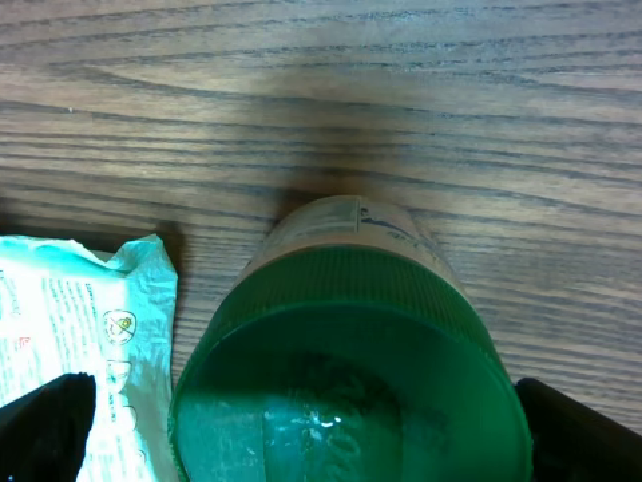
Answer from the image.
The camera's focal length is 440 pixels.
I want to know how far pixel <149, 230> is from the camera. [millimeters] Pixel <149, 230> sits about 159 mm away.
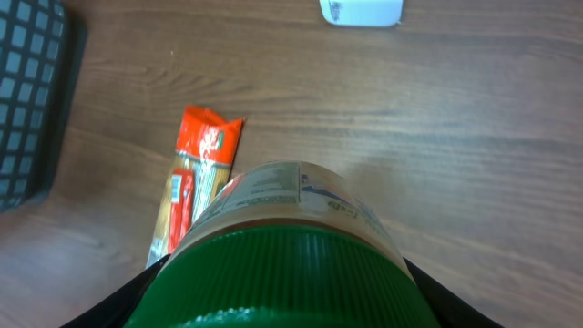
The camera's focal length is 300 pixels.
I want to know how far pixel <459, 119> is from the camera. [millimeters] Pixel <459, 119> sits about 316 mm away.
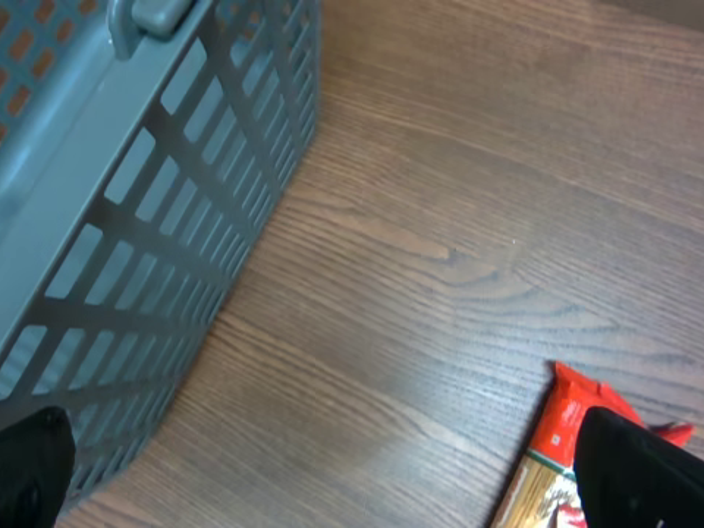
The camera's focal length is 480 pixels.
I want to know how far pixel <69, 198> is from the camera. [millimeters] Pixel <69, 198> sits about 109 mm away.
